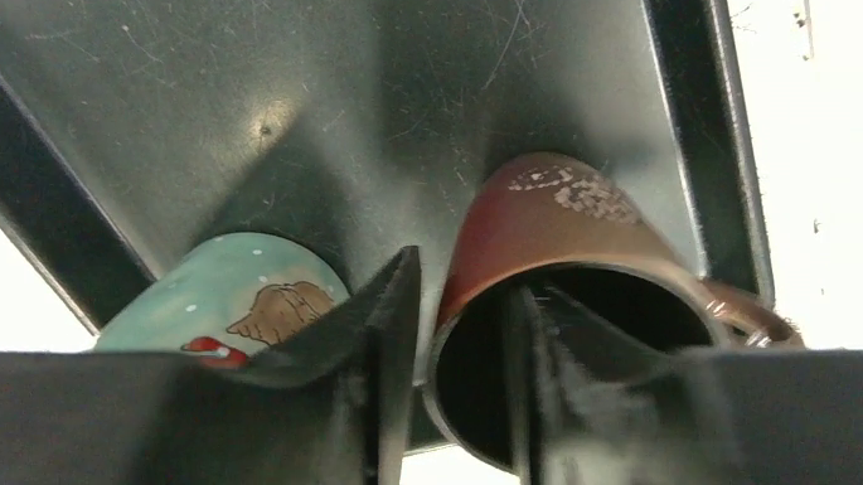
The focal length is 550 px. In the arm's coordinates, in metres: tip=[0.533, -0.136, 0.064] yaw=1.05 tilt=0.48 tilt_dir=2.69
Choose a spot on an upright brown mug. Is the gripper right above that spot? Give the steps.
Upright brown mug: at (554, 213)
Going straight down, the gripper lands at: (459, 255)
Error right in the picture: about 0.024 m
Error up in the picture: about 0.017 m
Picture right, in the arm's axes = (cos(yaw), sin(yaw)) = (cos(1.05), sin(1.05)) = (0.498, 0.867)
Picture up, in the arm's axes = (-sin(yaw), cos(yaw)) = (-0.867, 0.498)
Move = error right * picture right + error up * picture up = 0.024 * (0.498, 0.867) + 0.017 * (-0.867, 0.498) = (-0.003, 0.029) m
Target = tip + move = (0.533, -0.136) + (-0.003, 0.029) = (0.530, -0.107) m
Distance to move = sqrt((-0.003)^2 + 0.029^2) = 0.029 m
Lined up (within 0.02 m)? 0.029 >= 0.02, so no
